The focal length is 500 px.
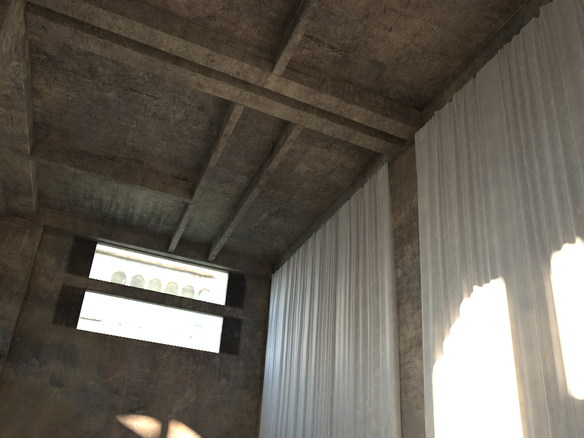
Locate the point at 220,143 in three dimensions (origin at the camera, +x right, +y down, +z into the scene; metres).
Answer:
(-1.73, -1.80, 12.46)

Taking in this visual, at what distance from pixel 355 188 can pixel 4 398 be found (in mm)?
11680

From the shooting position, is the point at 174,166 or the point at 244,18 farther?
the point at 174,166

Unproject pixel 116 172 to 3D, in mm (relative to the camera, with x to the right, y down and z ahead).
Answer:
(-4827, -1250, 14180)

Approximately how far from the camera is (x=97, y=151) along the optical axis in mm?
13965

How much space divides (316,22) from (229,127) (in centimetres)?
309

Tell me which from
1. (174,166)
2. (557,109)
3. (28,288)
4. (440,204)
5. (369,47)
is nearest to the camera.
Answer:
(557,109)

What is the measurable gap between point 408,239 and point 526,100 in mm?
3622

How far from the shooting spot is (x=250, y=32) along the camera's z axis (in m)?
10.4

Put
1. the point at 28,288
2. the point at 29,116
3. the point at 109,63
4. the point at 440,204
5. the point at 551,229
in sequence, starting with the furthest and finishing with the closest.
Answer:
the point at 28,288, the point at 29,116, the point at 109,63, the point at 440,204, the point at 551,229

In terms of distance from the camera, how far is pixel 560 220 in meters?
7.04

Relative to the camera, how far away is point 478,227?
8636 mm

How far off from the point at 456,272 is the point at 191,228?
1055cm

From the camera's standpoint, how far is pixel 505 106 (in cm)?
894

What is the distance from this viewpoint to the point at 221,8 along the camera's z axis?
1000cm

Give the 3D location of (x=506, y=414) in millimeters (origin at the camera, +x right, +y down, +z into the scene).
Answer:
(3050, 2768, 6868)

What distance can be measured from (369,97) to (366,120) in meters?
0.49

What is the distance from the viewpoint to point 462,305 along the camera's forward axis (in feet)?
27.4

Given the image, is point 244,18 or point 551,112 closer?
point 551,112

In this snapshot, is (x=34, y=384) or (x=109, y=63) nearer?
(x=109, y=63)

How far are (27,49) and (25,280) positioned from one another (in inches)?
294

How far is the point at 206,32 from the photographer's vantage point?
10299 mm

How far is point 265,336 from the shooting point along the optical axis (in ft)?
59.0
